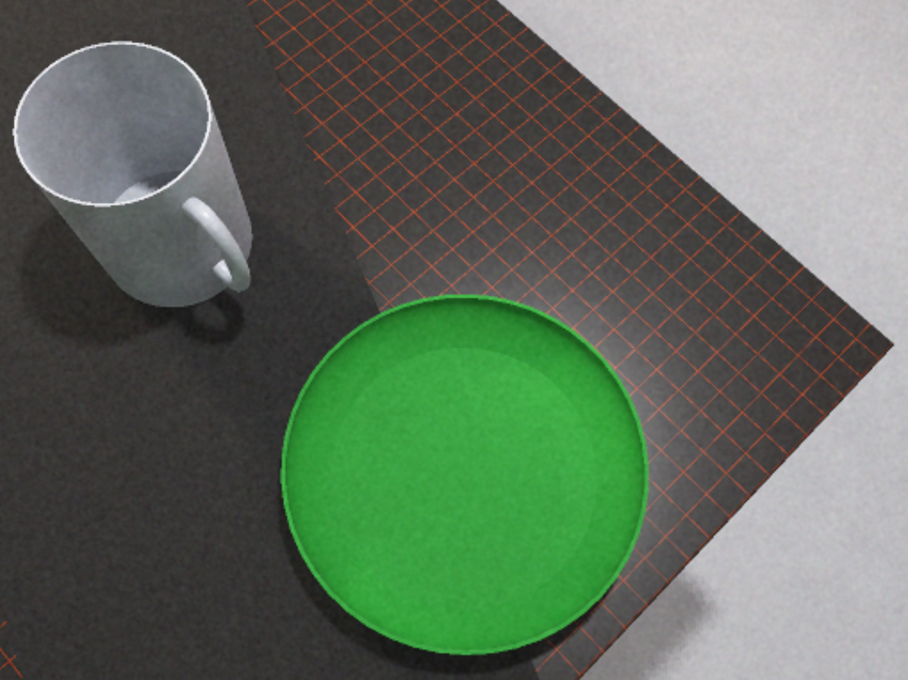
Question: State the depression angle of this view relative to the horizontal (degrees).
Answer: 68

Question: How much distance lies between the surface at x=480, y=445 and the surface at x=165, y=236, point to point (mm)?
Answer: 201

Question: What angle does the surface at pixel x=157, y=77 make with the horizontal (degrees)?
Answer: 89

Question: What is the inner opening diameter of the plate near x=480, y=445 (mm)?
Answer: 192

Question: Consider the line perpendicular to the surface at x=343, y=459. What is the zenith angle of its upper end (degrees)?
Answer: 0

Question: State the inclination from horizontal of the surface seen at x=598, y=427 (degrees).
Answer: 30

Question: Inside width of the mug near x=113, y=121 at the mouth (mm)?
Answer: 90

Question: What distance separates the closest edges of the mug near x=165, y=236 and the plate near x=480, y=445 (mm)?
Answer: 56

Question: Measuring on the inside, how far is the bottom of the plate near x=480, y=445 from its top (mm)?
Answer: 23

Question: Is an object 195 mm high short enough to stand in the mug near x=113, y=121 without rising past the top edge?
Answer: No.

